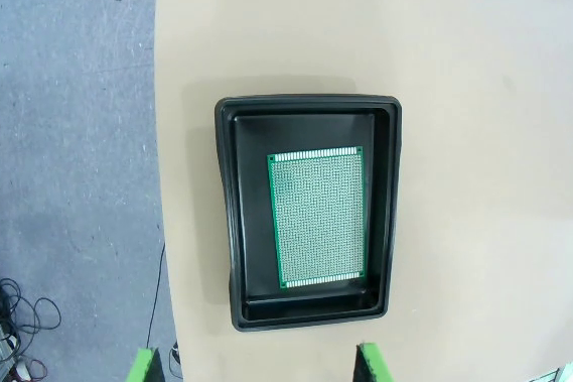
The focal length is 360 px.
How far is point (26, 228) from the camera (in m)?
1.148
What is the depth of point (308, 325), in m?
0.310
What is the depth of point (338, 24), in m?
0.253
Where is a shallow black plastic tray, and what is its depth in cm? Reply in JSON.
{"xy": [257, 126], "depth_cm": 27.2}
